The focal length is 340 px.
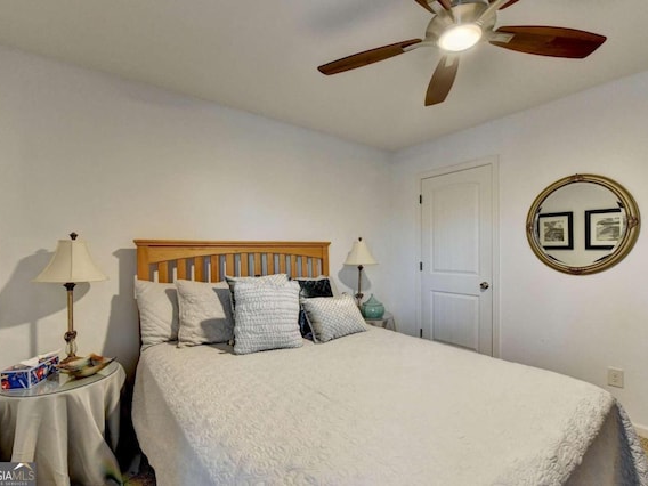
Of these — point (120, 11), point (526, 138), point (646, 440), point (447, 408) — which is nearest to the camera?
point (447, 408)

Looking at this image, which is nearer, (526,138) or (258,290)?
(258,290)

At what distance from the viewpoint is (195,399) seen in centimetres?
136

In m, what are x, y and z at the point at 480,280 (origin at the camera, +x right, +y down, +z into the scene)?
(1.44, 0.34, 3.09)

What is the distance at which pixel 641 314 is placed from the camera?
2.21m

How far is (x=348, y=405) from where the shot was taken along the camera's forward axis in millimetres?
1277

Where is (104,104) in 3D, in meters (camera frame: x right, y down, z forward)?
(-1.43, -0.90, 2.24)

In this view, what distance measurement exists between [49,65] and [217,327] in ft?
6.15

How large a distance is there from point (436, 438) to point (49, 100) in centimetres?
267

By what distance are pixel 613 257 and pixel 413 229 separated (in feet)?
5.67

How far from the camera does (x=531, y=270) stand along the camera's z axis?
274 centimetres

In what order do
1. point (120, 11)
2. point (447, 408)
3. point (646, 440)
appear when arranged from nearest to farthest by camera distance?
point (447, 408)
point (120, 11)
point (646, 440)

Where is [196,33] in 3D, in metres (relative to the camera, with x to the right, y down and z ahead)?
(-0.67, -1.11, 1.82)

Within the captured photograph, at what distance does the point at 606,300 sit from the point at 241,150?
294 cm

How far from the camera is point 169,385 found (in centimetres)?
154

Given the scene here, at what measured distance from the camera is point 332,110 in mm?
2776

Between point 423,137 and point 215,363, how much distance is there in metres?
2.83

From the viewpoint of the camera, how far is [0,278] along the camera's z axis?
75.0 inches

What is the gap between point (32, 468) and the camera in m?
1.49

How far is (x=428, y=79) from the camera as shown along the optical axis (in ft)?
7.46

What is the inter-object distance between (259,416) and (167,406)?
1.54 feet

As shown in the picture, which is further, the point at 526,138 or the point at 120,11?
the point at 526,138

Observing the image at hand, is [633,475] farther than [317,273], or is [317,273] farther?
[317,273]
